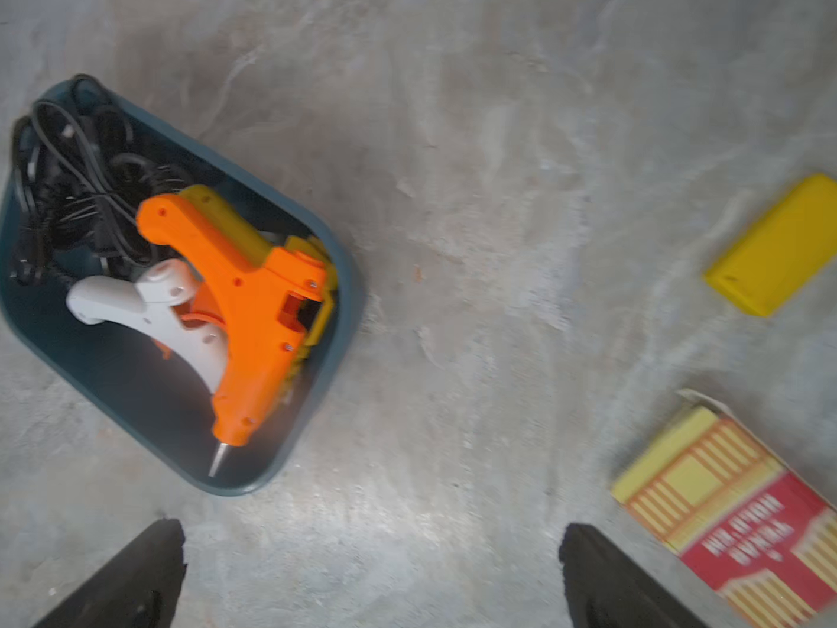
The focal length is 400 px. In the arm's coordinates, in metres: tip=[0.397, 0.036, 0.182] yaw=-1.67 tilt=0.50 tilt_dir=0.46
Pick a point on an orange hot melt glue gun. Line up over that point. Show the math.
Orange hot melt glue gun: pixel (252, 297)
Going straight down, the gripper lands at: (447, 384)
Gap right in the image ≈ -0.094 m
Gap up in the image ≈ 0.052 m
Image right, in the arm's axes = (cos(yaw), sin(yaw)) = (cos(-1.67), sin(-1.67)) = (-0.099, -0.995)
Image up, in the arm's axes = (-sin(yaw), cos(yaw)) = (0.995, -0.099)
Move = gap right · image right + gap up · image up = -0.094 · (-0.099, -0.995) + 0.052 · (0.995, -0.099) = (0.061, 0.088) m
Target = tip + move = (0.397, 0.036) + (0.061, 0.088) = (0.458, 0.124) m
Length of the move = √(0.061² + 0.088²) = 0.107 m
Lined up before the move (within 0.02 m)? 0.107 ≥ 0.02, so no
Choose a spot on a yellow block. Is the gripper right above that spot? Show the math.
Yellow block: pixel (787, 245)
Going straight down, the gripper lands at: (447, 384)
Gap right in the image ≈ 0.164 m
Gap up in the image ≈ 0.079 m
Image right, in the arm's axes = (cos(yaw), sin(yaw)) = (cos(-1.67), sin(-1.67)) = (-0.099, -0.995)
Image up, in the arm's axes = (-sin(yaw), cos(yaw)) = (0.995, -0.099)
Move = gap right · image right + gap up · image up = 0.164 · (-0.099, -0.995) + 0.079 · (0.995, -0.099) = (0.062, -0.171) m
Target = tip + move = (0.397, 0.036) + (0.062, -0.171) = (0.459, -0.135) m
Length of the move = √(0.062² + (-0.171)²) = 0.182 m
Lined up (within 0.02 m)? 0.182 ≥ 0.02, so no
